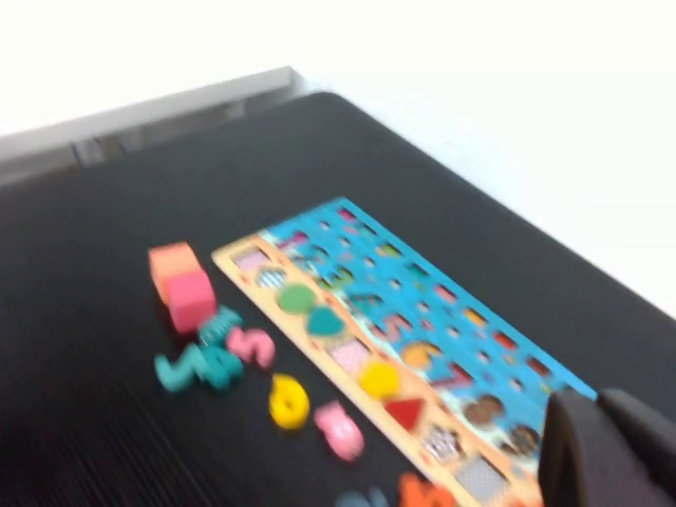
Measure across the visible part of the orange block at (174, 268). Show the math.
Physical span: about 4.2 cm
Opposite edges: (152, 278), (197, 260)
Span in pixels = sqrt((197 - 152)^2 + (278 - 260)^2) = 48 px
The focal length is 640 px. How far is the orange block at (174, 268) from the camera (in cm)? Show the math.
Depth = focal length * physical span / span in pixels = 640 * 4.2 / 48 = 56.0 cm
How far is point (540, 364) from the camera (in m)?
0.561
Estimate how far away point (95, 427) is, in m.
0.471
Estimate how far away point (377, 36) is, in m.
0.768
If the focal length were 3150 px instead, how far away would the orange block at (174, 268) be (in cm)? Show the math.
Depth = focal length * physical span / span in pixels = 3150 * 4.2 / 48 = 275.6 cm
